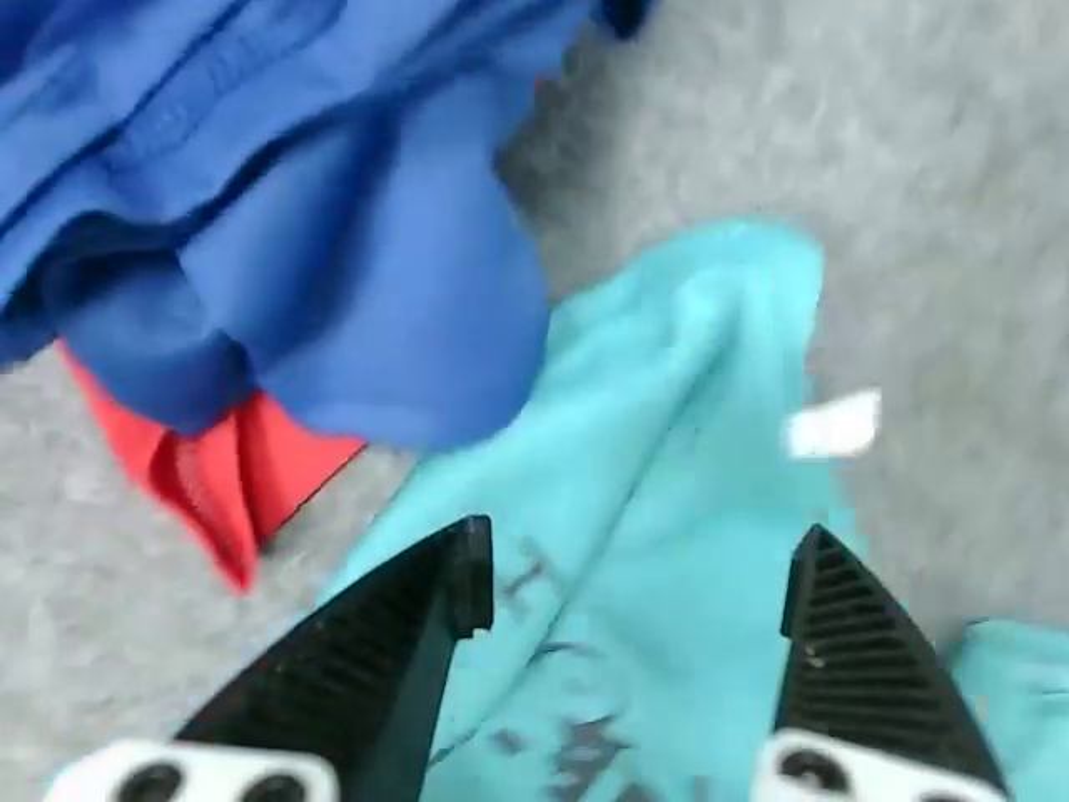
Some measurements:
Operator: wondering how long the white tag @ column 837, row 423 is
Give it in inches. Digits only.
Robot: 1.0
Operator: Pick the farther one: the red shirt @ column 217, row 475 or the bunched blue shirt @ column 303, row 251.
Robot: red shirt
